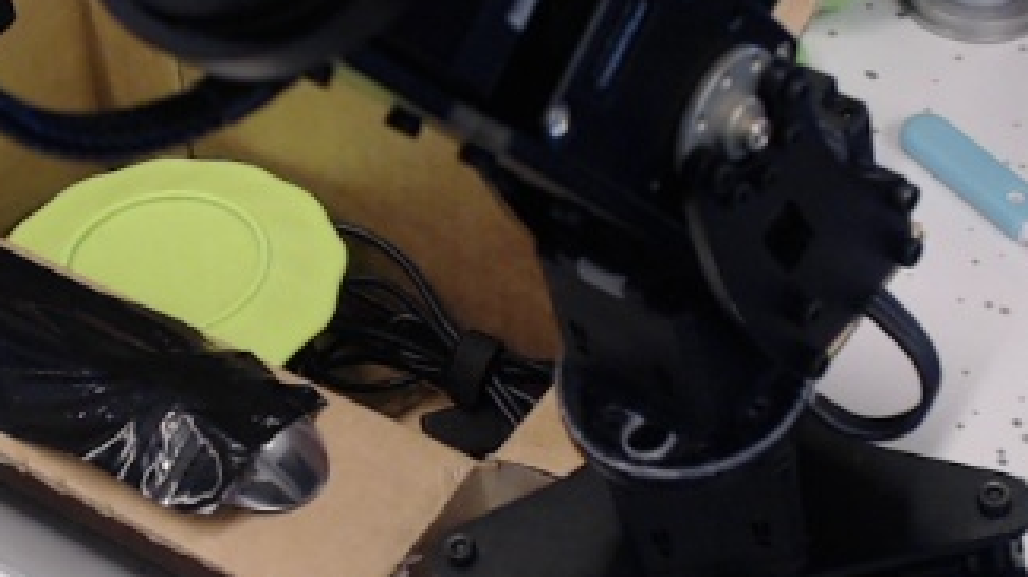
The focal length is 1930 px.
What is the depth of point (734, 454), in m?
0.285
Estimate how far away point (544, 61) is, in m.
0.216
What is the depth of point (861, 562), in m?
0.321
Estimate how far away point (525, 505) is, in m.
0.345
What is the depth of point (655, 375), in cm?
28.0
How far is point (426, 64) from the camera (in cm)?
20.3
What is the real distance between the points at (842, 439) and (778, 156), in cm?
10.3
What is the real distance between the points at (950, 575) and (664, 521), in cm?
5.5
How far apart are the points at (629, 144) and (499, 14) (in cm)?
2.7
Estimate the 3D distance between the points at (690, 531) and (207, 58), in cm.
15.4
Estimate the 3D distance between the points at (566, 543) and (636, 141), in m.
0.125
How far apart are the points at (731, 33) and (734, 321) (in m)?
0.044
